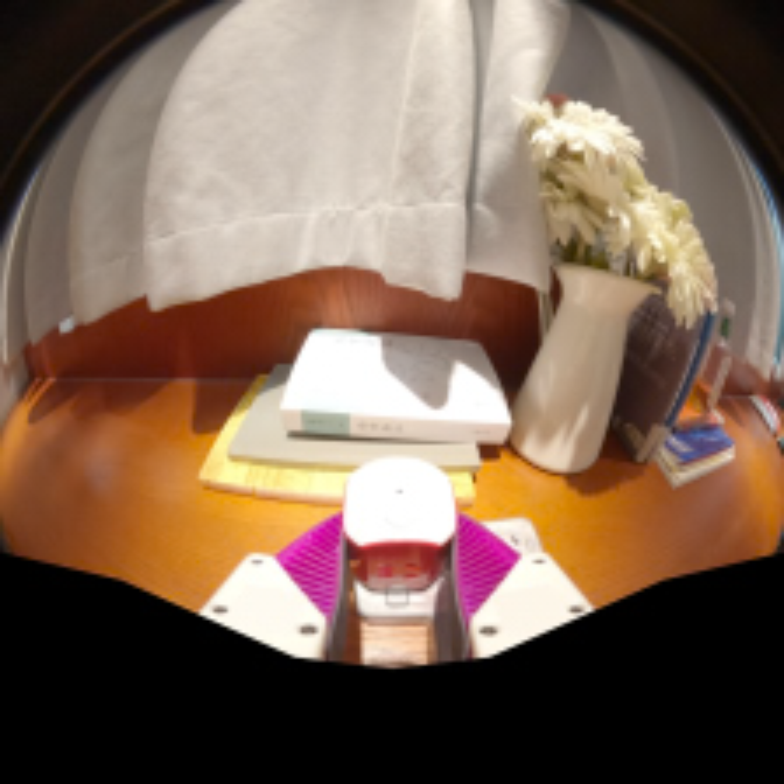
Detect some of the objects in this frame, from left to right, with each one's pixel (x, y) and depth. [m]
- gray book: [260, 435], 0.302 m
- white book: [341, 383], 0.305 m
- white vase: [561, 407], 0.273 m

